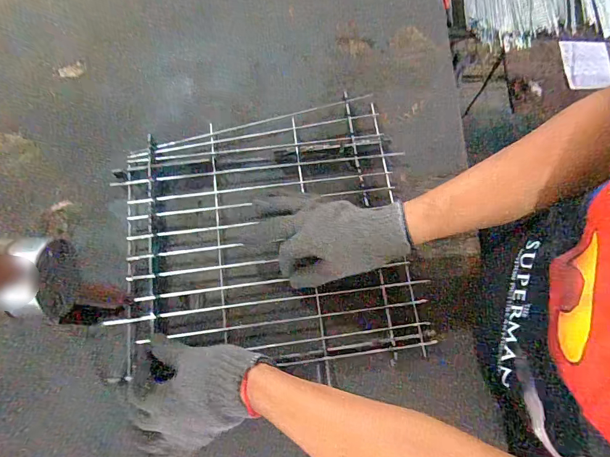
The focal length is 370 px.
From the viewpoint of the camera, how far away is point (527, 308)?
304mm

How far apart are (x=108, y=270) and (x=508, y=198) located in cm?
45.9

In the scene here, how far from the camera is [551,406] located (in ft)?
0.785

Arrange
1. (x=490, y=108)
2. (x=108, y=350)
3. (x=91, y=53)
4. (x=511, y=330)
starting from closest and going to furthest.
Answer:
(x=511, y=330)
(x=108, y=350)
(x=91, y=53)
(x=490, y=108)

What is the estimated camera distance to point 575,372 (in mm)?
223

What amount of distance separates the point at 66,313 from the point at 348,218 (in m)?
0.343

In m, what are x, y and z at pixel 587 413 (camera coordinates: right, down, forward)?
(0.155, 0.102, 0.201)

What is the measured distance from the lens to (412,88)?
21.87 inches

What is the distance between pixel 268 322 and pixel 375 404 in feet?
0.541

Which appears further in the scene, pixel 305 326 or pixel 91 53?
pixel 91 53

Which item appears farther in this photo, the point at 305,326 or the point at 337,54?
the point at 337,54

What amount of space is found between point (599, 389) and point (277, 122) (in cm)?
44.5

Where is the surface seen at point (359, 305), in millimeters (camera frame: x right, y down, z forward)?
(67, 95, 454)

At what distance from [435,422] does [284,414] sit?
12.9cm

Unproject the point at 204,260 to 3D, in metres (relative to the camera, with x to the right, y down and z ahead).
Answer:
(-0.127, 0.040, 0.465)

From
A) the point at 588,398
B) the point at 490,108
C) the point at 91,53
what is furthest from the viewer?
the point at 490,108

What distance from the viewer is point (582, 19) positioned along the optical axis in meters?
0.771

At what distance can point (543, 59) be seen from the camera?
108.0 cm

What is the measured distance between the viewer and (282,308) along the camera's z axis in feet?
1.487

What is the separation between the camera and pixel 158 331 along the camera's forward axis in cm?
43.2

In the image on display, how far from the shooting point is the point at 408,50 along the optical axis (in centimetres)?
57.1

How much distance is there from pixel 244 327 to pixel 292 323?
57mm

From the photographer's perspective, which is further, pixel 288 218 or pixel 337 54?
pixel 337 54
